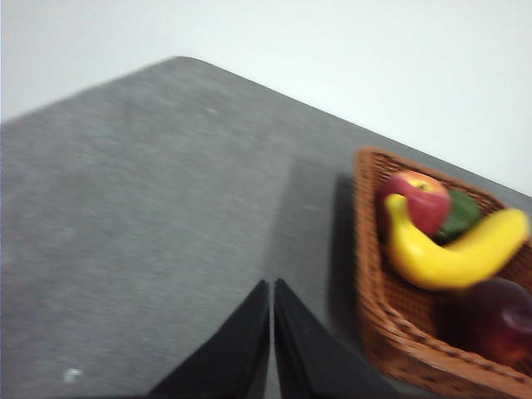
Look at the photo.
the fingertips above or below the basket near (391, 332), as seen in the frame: Above.
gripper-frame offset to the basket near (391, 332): 3 inches right / 3 inches down / 3 inches forward.
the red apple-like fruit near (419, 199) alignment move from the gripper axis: 5 inches right / 2 inches down.
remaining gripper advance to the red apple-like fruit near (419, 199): 9 inches.
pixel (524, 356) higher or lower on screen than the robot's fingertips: Lower.
